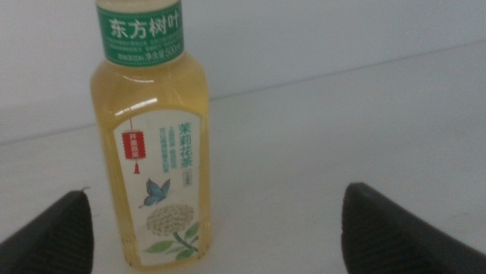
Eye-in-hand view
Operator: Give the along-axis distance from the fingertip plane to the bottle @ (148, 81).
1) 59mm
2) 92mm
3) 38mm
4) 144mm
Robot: 2
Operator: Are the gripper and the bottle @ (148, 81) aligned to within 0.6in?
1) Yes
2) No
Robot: 2
